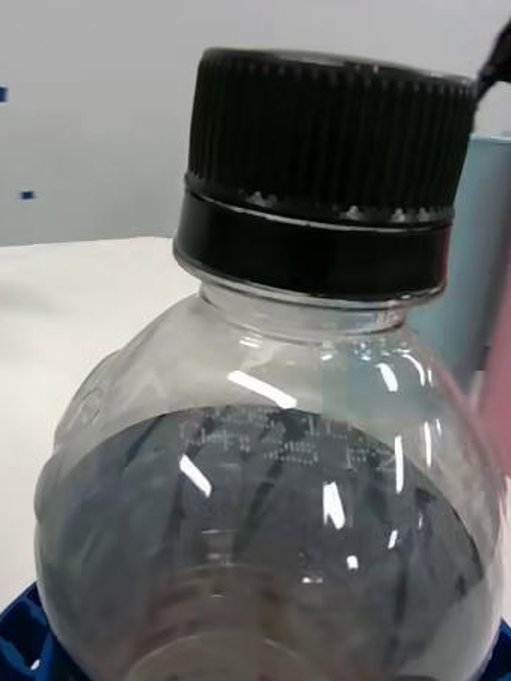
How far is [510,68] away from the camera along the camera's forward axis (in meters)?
1.034

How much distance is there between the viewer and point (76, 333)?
1.984 feet

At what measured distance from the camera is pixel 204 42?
1.534 m

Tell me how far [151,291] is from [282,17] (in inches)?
48.01

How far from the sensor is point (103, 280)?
2.584 ft

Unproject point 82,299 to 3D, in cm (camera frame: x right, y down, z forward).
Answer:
(-20.8, -4.9, 71.2)

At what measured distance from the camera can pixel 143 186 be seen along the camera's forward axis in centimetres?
156.8

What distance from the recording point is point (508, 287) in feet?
1.393

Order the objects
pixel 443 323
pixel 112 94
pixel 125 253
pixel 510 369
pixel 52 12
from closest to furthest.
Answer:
pixel 510 369 → pixel 443 323 → pixel 125 253 → pixel 52 12 → pixel 112 94

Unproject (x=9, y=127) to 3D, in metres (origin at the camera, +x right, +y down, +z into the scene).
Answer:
(-0.544, -0.472, 1.321)

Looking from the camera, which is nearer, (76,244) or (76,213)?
(76,244)

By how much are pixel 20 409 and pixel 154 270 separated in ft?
1.441

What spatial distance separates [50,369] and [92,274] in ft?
1.041

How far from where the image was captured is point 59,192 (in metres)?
1.439

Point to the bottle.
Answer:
(281,552)

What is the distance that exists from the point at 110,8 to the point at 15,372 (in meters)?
1.164

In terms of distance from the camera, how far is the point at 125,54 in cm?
142.4

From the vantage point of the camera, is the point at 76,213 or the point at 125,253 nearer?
the point at 125,253
